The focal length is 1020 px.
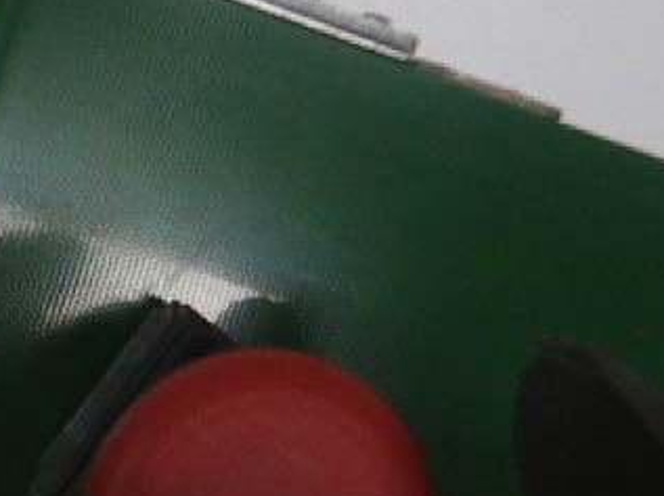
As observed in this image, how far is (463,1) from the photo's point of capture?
0.271m

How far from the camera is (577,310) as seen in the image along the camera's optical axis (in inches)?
7.88

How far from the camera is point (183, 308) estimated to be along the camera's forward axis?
164mm

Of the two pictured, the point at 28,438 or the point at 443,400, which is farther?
the point at 443,400

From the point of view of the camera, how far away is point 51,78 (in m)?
0.171

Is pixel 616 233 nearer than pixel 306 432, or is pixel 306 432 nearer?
pixel 306 432

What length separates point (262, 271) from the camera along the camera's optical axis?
7.19 inches

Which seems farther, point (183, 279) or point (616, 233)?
point (616, 233)

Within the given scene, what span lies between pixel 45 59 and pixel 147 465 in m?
0.085

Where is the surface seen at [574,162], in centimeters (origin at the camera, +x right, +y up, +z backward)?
(4.6, 1.7, -20.0)

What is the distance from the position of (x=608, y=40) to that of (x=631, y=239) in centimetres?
9.8

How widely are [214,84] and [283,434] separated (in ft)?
0.269

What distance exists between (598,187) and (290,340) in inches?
2.63

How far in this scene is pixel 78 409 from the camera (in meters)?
0.164

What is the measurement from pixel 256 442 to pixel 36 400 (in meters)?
0.069

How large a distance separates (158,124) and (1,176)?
28 mm

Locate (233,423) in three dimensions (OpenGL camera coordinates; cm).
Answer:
(-1.1, -1.9, -11.5)

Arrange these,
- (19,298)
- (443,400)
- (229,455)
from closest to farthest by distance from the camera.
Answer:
(229,455) → (19,298) → (443,400)

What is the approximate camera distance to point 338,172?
0.612 ft

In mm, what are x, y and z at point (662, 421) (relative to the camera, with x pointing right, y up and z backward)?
(30, -16, -98)

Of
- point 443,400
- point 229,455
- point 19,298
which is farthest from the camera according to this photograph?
point 443,400

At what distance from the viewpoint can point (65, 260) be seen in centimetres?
17.2

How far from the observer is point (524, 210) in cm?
19.7
